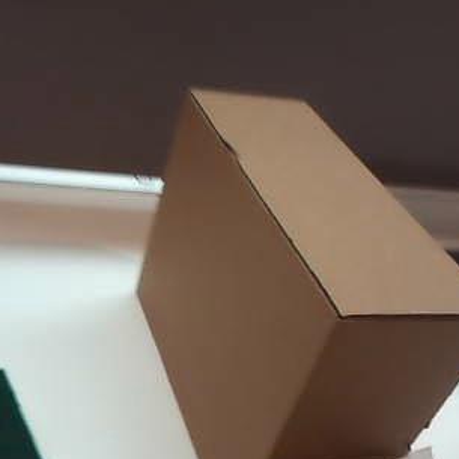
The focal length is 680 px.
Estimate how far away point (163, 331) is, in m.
0.500
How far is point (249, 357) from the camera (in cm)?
37.0
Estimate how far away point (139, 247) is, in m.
0.617
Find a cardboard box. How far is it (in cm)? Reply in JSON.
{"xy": [315, 325], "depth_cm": 31.0}
